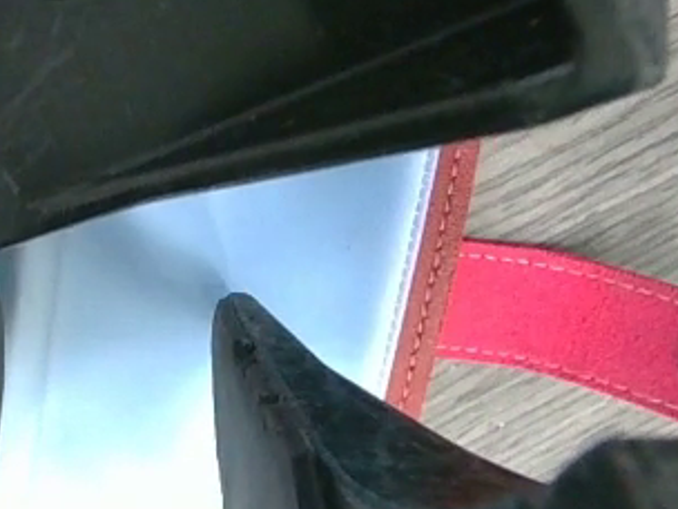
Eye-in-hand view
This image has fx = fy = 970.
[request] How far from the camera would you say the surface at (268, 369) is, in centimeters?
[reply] Approximately 10.9 centimeters
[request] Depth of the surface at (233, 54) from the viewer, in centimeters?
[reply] Approximately 8.5 centimeters
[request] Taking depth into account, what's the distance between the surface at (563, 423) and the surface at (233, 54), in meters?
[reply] Approximately 0.123 meters
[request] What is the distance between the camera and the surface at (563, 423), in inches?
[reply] Approximately 7.4 inches
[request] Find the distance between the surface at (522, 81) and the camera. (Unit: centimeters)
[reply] Approximately 6.8 centimeters
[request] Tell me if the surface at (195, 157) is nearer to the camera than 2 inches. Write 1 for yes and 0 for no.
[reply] 0
